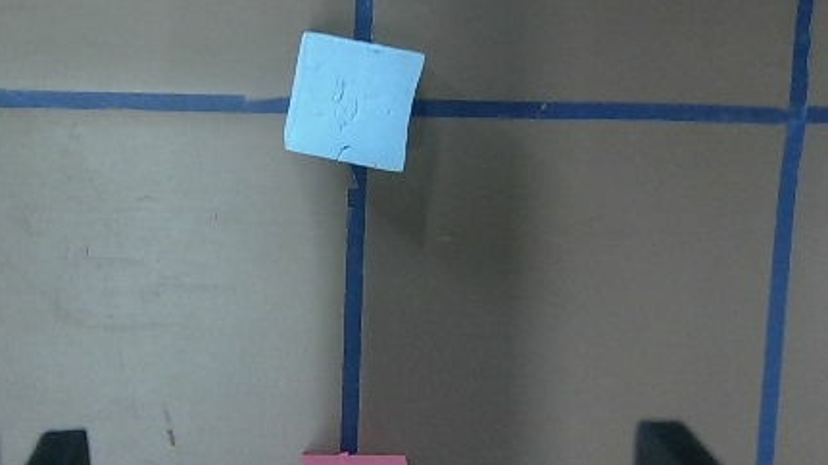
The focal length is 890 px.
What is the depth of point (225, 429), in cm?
51.7
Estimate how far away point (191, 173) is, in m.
0.501
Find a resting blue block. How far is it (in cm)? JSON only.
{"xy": [352, 93], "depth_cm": 44.0}
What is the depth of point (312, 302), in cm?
50.8
